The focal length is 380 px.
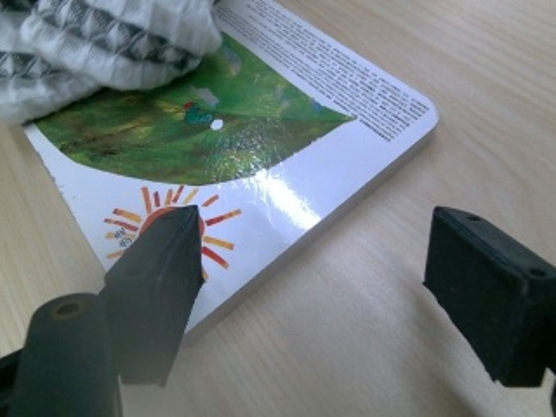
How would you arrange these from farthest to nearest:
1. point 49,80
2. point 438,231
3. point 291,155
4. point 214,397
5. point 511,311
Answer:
point 49,80 > point 291,155 > point 214,397 > point 438,231 > point 511,311

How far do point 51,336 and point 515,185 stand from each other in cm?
14.0

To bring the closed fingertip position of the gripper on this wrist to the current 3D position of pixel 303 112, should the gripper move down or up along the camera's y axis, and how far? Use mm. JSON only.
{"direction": "up", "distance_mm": 46}

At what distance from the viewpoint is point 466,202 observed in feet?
0.42

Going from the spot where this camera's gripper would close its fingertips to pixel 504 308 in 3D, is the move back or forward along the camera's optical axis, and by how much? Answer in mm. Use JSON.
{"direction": "back", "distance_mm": 43}

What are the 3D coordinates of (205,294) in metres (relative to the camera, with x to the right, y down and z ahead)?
(-0.022, 0.026, 0.115)

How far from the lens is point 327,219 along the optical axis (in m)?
0.12

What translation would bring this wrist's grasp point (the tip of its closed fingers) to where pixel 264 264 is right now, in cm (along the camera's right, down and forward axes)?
(-1.4, 0.9, 0.5)

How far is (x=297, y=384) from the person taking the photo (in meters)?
0.11

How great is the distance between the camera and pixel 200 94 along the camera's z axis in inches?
6.18

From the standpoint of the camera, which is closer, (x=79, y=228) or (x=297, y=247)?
(x=297, y=247)

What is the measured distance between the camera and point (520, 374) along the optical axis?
69mm

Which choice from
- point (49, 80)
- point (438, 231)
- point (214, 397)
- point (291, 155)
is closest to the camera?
point (438, 231)

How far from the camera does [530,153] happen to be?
0.14 metres

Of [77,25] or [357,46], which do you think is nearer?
[77,25]

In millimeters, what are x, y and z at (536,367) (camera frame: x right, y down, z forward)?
(48, 29, 69)

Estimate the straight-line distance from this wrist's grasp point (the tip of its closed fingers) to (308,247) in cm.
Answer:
1.8

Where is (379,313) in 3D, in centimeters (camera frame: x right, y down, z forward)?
(3.1, 3.2, 11.6)

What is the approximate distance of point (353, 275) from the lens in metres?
0.12

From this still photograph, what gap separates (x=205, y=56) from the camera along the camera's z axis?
0.17 meters

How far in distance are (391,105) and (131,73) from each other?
3.98 inches

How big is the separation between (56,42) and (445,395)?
7.02 inches

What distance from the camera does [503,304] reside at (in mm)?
69

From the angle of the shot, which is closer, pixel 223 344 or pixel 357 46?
pixel 223 344

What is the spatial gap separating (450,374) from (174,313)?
0.260ft

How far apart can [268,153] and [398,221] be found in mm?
52
